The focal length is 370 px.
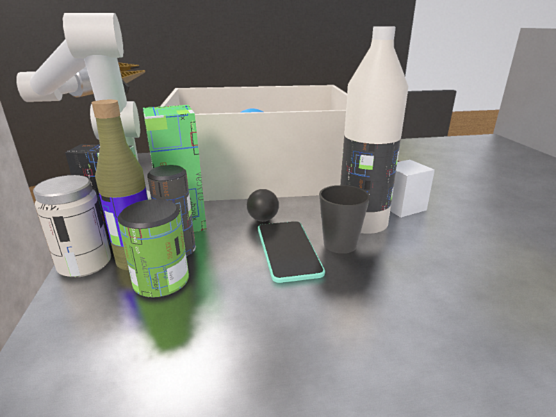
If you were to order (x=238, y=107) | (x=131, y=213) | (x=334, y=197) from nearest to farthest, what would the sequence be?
1. (x=131, y=213)
2. (x=334, y=197)
3. (x=238, y=107)

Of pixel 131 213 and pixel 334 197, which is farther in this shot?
pixel 334 197

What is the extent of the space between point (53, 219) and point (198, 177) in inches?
8.18

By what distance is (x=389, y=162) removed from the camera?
576mm

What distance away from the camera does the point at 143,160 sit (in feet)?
3.15

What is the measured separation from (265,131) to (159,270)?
1.121 ft

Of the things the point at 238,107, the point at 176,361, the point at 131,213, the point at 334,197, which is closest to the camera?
the point at 176,361

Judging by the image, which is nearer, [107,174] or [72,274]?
[107,174]

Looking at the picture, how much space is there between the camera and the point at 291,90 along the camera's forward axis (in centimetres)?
95.1

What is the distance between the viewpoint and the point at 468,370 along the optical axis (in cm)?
38.2

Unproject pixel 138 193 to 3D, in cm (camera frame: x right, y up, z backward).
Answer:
(-18.6, 2.0, -50.0)

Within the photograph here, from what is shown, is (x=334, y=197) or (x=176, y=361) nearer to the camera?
(x=176, y=361)

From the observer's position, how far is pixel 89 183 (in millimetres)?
498

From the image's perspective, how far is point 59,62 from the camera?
60.2cm

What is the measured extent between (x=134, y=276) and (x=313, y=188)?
1.314 ft

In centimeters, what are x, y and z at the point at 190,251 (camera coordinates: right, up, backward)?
(-13.2, -6.4, -56.4)

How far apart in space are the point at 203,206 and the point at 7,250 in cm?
59.8

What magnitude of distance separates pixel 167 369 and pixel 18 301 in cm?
75.3

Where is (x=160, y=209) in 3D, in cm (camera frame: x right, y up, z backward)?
(-14.6, -0.1, -46.5)

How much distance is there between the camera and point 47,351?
406 millimetres

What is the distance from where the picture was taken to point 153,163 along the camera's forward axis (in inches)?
22.06

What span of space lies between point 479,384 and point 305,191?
1.522ft

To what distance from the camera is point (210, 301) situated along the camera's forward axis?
47.6 centimetres
